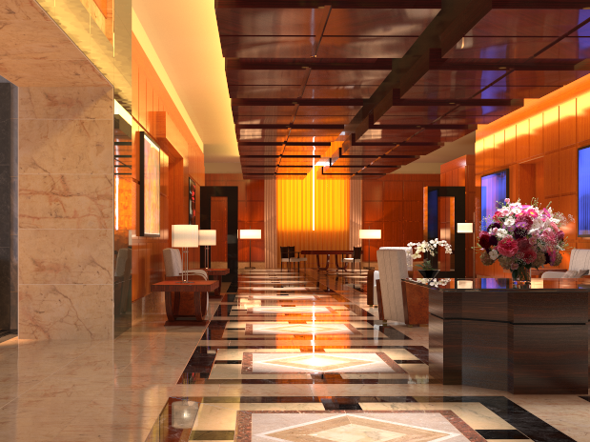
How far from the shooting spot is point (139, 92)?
1157 cm

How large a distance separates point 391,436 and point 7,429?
2154mm

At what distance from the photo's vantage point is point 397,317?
1061cm

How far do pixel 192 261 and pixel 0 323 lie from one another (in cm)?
1135

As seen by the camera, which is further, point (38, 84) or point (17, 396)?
point (38, 84)

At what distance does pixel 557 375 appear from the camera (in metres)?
5.90

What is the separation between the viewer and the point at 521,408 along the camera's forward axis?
213 inches

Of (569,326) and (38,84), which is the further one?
(38,84)

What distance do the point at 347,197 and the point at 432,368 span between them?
2703cm

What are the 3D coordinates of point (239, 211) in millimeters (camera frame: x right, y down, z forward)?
(-2197, -355, 33426)

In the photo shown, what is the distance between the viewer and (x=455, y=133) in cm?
1760

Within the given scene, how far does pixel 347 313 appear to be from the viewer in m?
12.4

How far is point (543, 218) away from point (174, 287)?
5033 millimetres

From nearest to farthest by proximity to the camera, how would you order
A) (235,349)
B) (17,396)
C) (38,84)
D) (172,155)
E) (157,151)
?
(17,396), (235,349), (38,84), (157,151), (172,155)

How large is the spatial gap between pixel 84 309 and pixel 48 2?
3871mm

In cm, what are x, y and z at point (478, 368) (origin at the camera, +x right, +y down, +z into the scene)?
(133, 107, 618)

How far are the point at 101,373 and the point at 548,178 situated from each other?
10924 mm

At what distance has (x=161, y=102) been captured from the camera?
47.0 ft

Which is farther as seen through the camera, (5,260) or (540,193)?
(540,193)

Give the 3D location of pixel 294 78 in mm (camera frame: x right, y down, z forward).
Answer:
(-17, -1939, 11566)

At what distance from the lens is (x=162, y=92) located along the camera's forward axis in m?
14.7

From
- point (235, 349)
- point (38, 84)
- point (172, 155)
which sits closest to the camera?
point (235, 349)

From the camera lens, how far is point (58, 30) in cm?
665
